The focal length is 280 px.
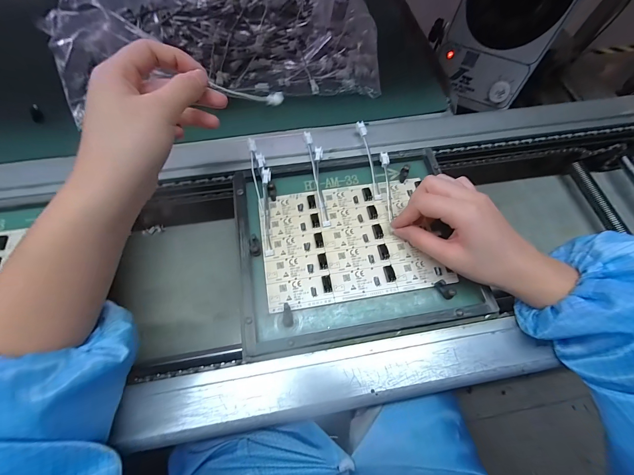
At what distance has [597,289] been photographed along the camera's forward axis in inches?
8.04

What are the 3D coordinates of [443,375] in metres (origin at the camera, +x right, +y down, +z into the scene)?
(0.110, 0.120, 0.240)

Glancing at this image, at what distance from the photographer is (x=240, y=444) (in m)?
0.393

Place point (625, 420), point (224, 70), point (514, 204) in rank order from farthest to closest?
point (514, 204)
point (224, 70)
point (625, 420)

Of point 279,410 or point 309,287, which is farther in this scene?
point 309,287

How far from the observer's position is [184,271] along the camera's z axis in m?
0.397

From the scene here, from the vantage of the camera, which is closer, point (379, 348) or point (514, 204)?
point (379, 348)

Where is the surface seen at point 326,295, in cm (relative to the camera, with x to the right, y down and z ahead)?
(1.0, 5.8, 27.6)

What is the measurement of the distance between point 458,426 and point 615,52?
6.100ft

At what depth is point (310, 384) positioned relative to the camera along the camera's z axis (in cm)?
23.5

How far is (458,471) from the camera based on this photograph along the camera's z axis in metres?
0.363

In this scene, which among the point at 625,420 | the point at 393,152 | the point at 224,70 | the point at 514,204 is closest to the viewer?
the point at 625,420

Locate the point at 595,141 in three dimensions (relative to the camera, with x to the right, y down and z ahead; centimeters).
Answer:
(38.6, -13.3, 38.1)

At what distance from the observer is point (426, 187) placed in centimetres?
26.7

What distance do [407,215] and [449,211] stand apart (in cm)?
4.0

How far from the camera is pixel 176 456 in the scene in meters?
0.407

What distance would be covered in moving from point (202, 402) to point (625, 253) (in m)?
0.355

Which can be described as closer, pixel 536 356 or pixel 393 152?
pixel 536 356

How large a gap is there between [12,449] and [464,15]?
607 mm

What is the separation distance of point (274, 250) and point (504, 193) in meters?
0.377

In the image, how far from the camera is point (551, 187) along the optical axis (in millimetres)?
450

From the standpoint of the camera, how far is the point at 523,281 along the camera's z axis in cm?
23.3

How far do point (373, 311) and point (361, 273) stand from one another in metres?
0.039
